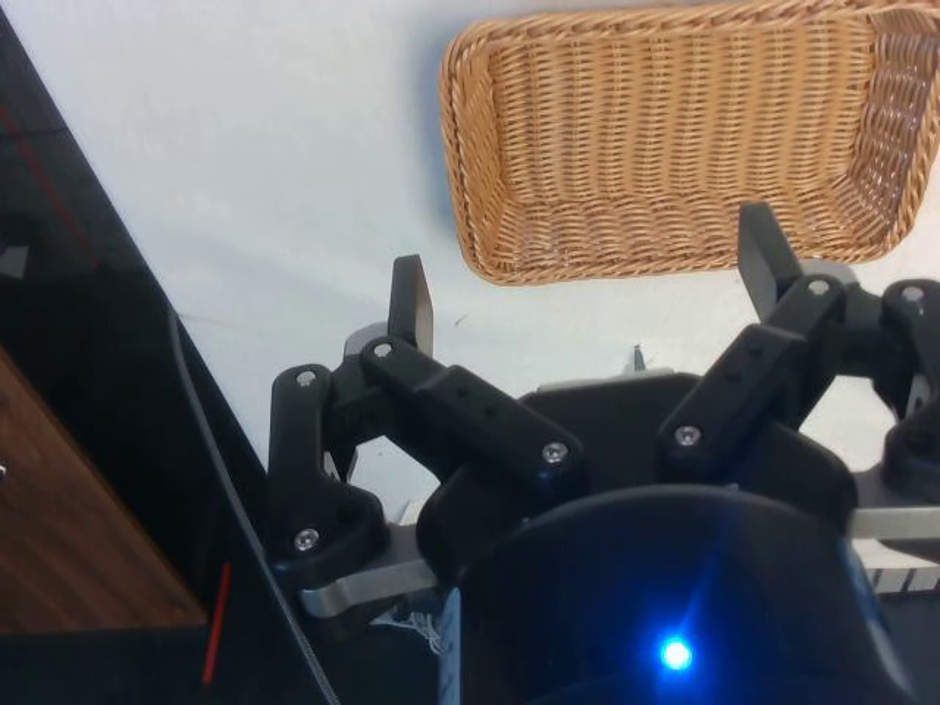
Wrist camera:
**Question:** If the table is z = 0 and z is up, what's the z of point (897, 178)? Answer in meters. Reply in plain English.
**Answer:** It's 0.052 m up.

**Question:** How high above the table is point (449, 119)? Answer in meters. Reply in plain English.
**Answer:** It's 0.064 m up.

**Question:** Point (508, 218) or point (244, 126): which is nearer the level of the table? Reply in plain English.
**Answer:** It's point (244, 126).

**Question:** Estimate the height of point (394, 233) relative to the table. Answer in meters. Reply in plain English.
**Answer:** Its height is 0.000 m.

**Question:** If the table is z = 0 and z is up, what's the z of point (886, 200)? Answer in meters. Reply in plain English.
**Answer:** Its height is 0.049 m.

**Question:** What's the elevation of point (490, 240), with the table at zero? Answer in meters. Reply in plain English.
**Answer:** It's 0.049 m up.

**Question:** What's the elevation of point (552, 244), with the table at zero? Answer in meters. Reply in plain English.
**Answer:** Its height is 0.041 m.

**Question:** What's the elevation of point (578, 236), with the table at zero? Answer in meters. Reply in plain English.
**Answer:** Its height is 0.037 m.

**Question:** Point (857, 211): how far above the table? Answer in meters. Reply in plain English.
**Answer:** Its height is 0.037 m.

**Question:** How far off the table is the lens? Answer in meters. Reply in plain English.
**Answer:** It's 0.524 m up.

